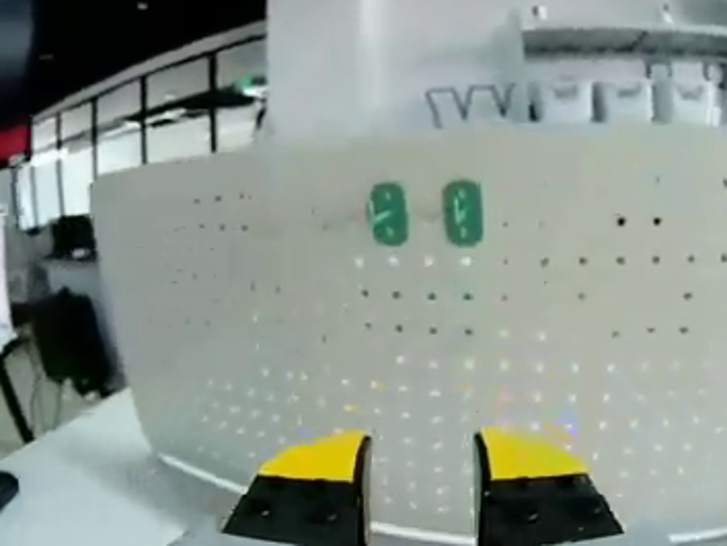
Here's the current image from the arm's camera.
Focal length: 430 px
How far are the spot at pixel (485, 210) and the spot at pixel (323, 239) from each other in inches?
4.8
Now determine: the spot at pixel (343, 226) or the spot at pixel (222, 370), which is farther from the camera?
spot at pixel (222, 370)
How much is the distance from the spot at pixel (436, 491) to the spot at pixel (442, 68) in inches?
105.7
